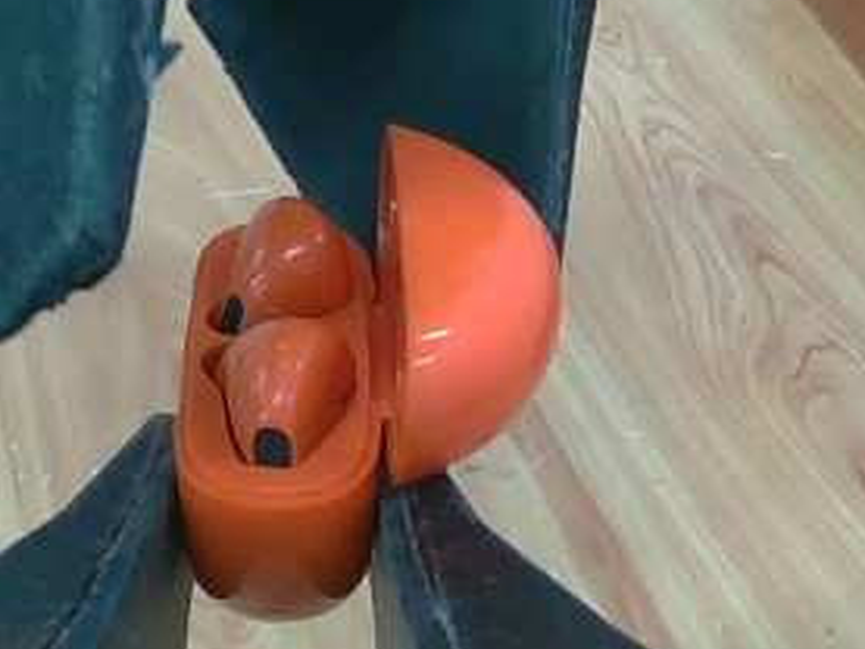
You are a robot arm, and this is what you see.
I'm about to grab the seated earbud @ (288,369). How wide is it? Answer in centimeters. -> About 1.2 centimeters, judging by the image.
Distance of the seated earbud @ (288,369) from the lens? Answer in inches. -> It's 4.6 inches away.
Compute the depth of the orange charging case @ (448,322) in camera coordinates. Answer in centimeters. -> The depth is 11.0 centimeters.
